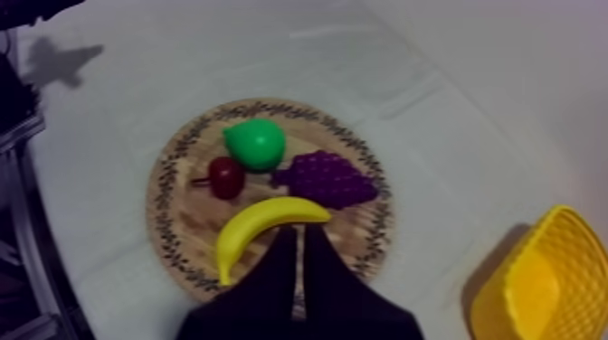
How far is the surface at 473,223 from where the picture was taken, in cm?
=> 46.5 cm
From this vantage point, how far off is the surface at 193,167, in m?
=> 0.422 m
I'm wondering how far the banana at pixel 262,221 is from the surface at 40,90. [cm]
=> 44.6 cm
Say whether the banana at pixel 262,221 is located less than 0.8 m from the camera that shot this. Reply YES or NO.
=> YES
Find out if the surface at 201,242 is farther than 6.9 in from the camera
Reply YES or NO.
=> YES
